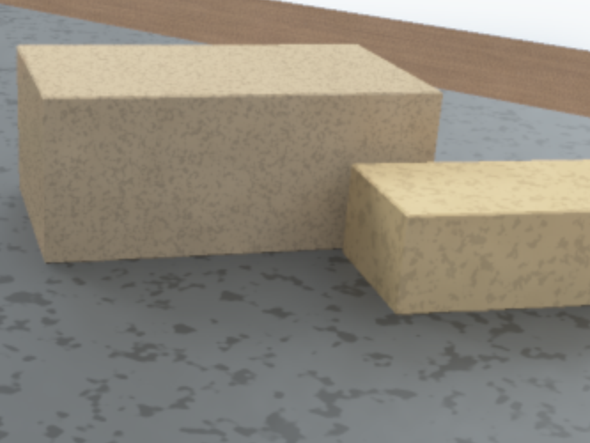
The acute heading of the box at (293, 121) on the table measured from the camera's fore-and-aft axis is 70°.
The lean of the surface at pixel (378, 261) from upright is 0°.
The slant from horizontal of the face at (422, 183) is 0°.
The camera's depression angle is 19°.
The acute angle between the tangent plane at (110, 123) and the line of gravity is 0°.
